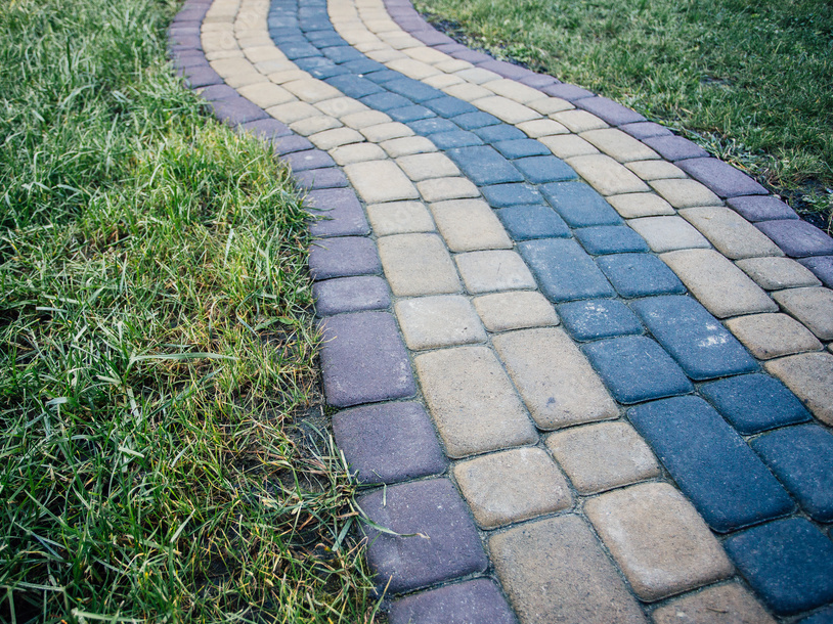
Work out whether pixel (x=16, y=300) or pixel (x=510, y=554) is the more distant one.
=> pixel (x=16, y=300)
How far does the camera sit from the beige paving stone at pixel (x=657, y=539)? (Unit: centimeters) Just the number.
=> 56.6
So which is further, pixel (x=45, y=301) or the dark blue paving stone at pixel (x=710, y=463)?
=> pixel (x=45, y=301)
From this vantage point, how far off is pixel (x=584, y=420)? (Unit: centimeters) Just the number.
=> 65.7
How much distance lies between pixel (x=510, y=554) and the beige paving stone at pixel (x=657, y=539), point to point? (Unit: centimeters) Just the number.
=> 13.8
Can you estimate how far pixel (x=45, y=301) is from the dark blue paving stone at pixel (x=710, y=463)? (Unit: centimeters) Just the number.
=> 77.4
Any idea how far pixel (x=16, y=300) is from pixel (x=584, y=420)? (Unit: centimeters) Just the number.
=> 68.9
